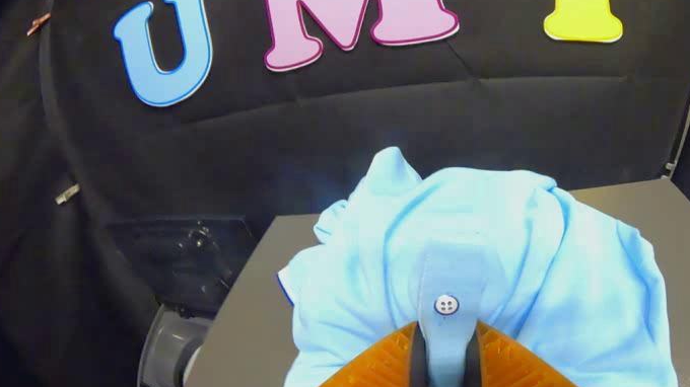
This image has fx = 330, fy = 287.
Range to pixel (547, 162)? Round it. It's roughly 57 cm from the lens.
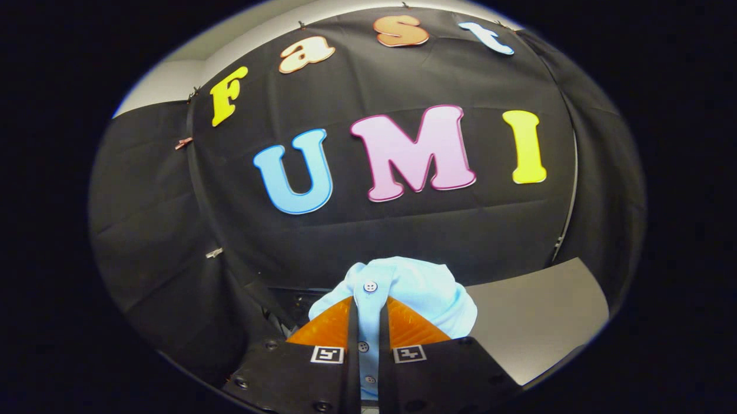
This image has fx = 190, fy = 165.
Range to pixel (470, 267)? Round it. It's roughly 65 cm from the lens.
